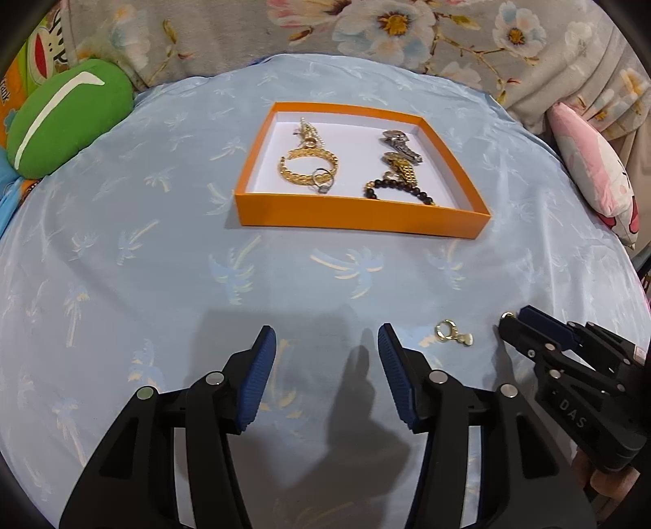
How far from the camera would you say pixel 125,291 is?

142 mm.

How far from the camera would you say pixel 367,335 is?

144 mm.

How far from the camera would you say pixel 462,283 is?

173 mm.

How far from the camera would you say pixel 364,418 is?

115 mm.

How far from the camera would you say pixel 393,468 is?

98 mm.

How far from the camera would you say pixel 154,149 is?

256 mm.

